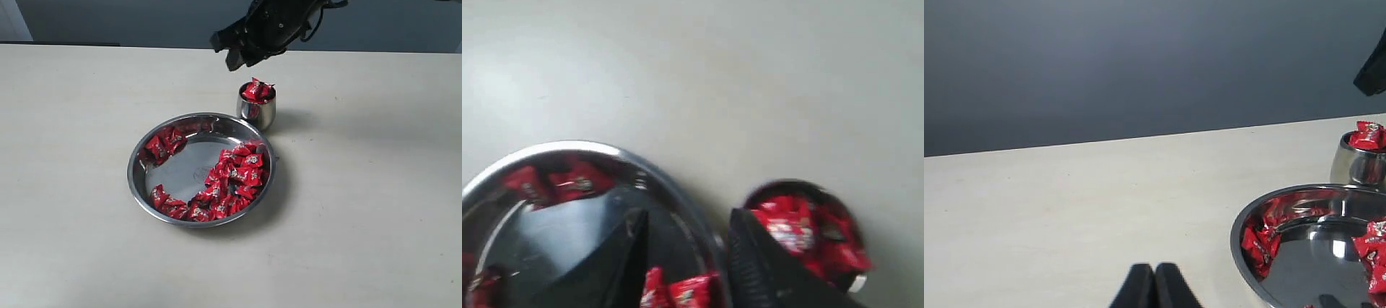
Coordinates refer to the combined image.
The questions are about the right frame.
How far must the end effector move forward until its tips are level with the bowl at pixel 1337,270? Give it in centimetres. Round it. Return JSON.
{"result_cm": 26}
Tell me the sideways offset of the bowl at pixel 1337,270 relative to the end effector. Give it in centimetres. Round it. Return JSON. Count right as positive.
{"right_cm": 19}
